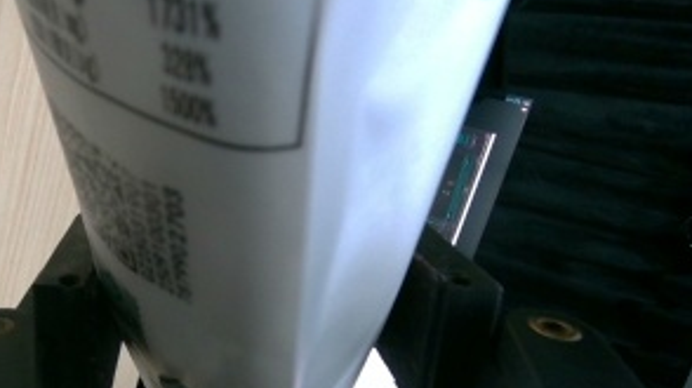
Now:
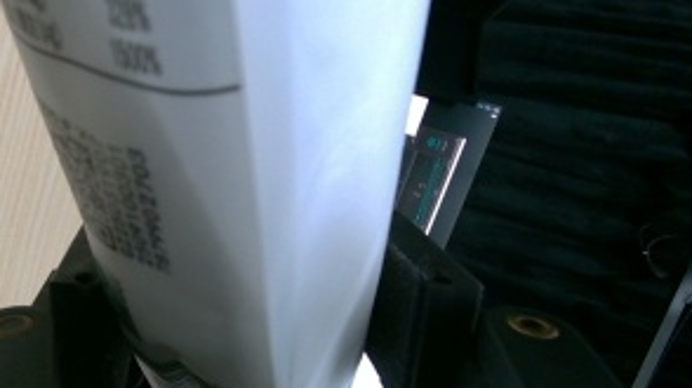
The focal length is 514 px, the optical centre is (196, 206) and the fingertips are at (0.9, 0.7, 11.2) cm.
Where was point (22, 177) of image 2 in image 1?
[57, 193]
